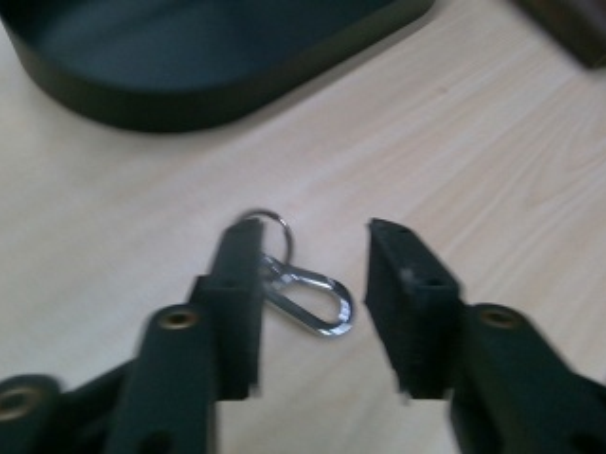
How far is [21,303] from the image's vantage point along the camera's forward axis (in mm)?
145

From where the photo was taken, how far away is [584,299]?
0.653 feet

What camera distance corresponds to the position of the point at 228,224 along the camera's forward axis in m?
0.178

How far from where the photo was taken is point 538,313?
0.190m

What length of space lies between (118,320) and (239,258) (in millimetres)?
89

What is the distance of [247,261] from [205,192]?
10.4cm

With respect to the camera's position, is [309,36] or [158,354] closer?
[158,354]

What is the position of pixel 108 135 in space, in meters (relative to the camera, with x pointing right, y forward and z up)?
(-0.090, 0.183, 0.042)

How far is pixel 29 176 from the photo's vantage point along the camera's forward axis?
0.546 feet

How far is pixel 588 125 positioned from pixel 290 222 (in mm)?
203

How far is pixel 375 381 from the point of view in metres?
0.161

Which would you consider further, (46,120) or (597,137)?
(597,137)

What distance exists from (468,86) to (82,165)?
0.718 ft

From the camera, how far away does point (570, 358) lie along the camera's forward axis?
0.602ft

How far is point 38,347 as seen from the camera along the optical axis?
140 mm

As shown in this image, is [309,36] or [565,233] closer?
[565,233]

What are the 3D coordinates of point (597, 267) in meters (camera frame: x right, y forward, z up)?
(0.144, 0.209, -0.020)

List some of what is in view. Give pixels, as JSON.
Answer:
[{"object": "keyring clip", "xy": [302, 288]}]
